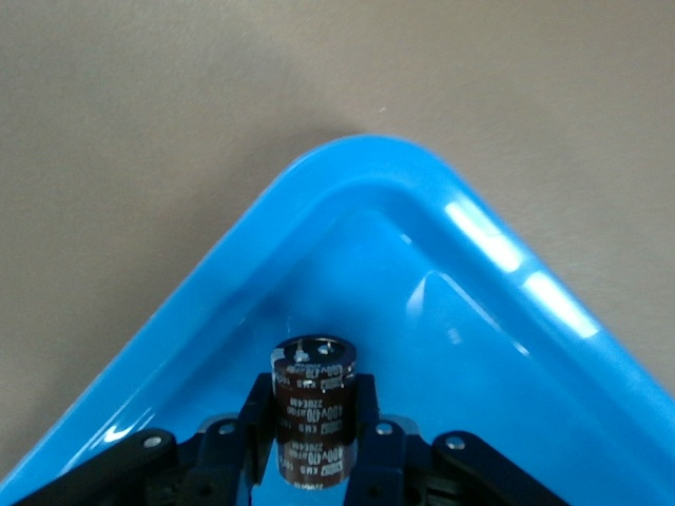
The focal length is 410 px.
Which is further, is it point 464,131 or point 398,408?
point 398,408

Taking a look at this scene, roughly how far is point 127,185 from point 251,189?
0.153 ft

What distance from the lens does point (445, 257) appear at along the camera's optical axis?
0.480 feet

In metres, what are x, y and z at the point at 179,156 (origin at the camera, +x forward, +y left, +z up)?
(0.149, 0.059, 0.037)

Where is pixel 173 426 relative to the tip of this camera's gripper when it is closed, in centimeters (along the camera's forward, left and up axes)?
(0.3, 5.9, -0.8)

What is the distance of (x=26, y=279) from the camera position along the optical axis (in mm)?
159

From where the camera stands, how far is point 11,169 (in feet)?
0.491

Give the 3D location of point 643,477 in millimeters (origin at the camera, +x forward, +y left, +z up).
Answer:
(174, -129, -94)

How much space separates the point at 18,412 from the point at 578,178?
24.5 cm

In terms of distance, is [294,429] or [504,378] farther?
[504,378]

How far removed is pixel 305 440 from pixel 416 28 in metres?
0.144

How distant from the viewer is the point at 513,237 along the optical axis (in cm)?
12.4

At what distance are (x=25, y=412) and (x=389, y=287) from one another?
16.2 centimetres

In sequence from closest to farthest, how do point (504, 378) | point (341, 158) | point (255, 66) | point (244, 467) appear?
point (244, 467)
point (341, 158)
point (255, 66)
point (504, 378)

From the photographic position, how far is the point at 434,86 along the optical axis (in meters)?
0.144

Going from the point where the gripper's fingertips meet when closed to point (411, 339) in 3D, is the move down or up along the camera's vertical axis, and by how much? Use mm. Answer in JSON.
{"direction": "up", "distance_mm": 30}

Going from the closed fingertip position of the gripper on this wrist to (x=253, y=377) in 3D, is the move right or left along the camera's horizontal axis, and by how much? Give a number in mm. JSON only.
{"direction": "left", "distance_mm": 25}

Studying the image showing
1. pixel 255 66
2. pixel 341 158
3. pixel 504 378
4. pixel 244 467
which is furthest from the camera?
pixel 504 378

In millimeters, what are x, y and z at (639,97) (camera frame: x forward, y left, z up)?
(145, -107, 57)

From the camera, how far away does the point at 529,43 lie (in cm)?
14.1

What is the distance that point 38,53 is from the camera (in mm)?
141

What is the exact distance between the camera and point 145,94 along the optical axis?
0.144 meters

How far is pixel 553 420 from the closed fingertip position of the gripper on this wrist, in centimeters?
10.0

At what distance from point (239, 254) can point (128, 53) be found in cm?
8.5

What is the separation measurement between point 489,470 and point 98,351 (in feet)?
0.496

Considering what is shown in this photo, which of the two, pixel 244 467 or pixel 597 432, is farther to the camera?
pixel 597 432

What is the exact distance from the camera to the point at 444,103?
145 millimetres
